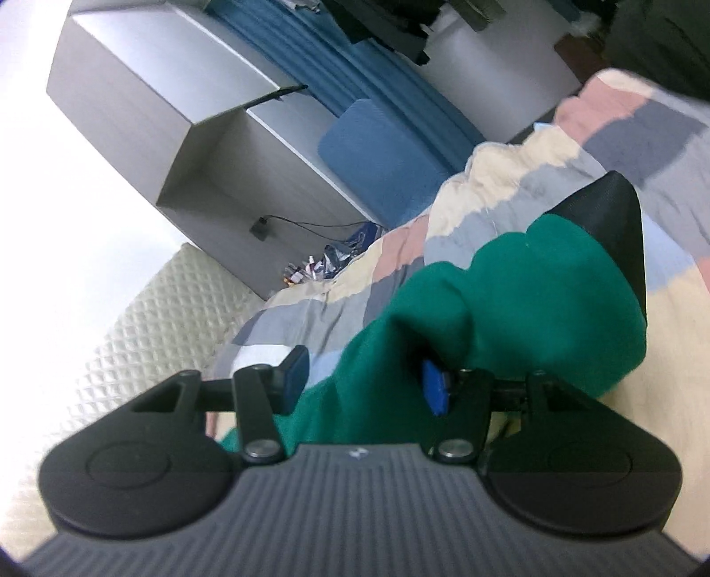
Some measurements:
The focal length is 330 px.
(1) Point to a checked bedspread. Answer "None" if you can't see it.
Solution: [510, 191]
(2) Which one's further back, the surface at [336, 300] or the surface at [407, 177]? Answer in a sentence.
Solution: My answer is the surface at [407, 177].
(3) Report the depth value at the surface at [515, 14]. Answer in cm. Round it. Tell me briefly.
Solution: About 149 cm.
